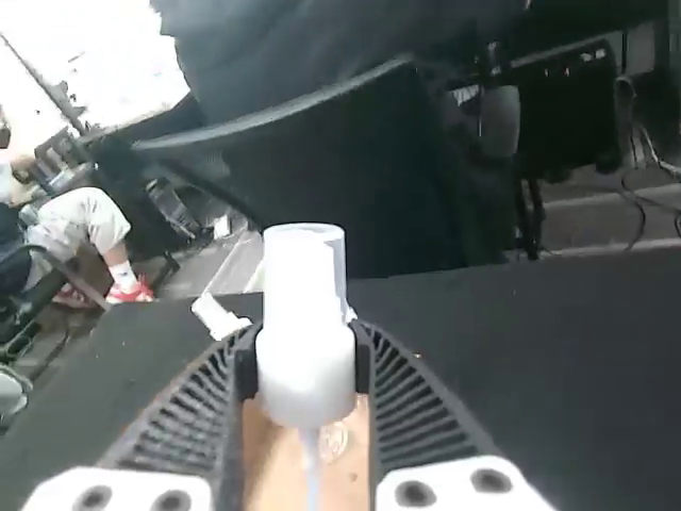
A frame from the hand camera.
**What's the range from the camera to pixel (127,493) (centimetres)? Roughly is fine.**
7 centimetres.

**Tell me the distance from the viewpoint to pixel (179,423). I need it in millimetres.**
89 millimetres.

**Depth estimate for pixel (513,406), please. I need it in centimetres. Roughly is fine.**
34 centimetres.

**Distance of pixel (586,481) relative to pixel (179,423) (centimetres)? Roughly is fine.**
29 centimetres.

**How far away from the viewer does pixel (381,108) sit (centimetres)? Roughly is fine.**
55 centimetres.

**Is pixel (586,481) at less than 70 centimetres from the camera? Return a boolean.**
True

